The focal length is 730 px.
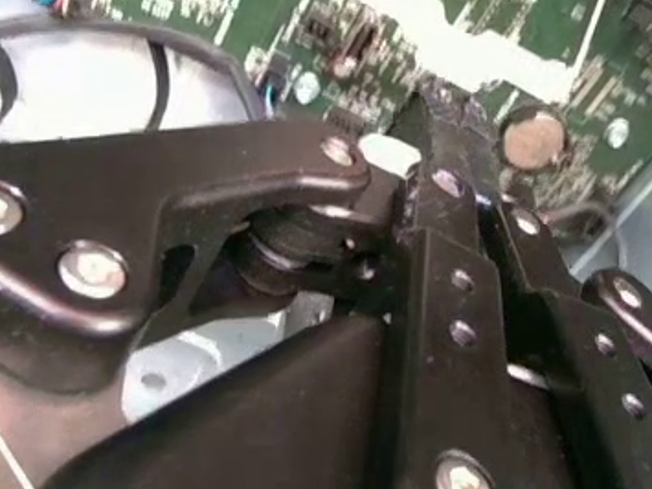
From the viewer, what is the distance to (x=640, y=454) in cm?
7.6

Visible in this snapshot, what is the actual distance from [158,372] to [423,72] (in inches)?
4.50

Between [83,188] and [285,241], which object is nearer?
[83,188]

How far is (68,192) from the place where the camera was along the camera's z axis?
3.14 inches

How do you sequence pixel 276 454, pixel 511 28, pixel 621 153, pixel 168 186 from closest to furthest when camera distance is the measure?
1. pixel 276 454
2. pixel 168 186
3. pixel 511 28
4. pixel 621 153

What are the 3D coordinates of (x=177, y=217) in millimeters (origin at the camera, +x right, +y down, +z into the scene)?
(-17, -3, 88)

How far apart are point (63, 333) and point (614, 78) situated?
0.20 metres

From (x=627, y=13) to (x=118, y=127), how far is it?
0.561 feet

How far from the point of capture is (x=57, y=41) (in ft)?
0.79

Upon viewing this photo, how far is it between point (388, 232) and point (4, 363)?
59 millimetres

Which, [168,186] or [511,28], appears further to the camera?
[511,28]

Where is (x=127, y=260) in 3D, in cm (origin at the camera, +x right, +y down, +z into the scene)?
(-2.0, 0.1, 7.5)

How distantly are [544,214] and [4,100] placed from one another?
17.0 centimetres

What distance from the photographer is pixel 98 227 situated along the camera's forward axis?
0.254 ft

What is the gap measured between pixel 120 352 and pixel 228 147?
0.04m

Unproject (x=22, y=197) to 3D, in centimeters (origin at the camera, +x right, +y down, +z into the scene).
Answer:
(-3.0, -0.5, 7.6)

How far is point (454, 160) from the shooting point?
13.2 centimetres

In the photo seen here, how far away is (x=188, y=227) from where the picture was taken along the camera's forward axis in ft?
0.30

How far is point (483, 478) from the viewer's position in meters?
0.07

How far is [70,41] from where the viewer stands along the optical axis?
239 mm

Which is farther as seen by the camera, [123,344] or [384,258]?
[384,258]

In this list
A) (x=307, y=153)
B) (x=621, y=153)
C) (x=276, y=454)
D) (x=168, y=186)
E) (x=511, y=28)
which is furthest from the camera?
(x=621, y=153)

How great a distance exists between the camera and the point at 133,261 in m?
0.08
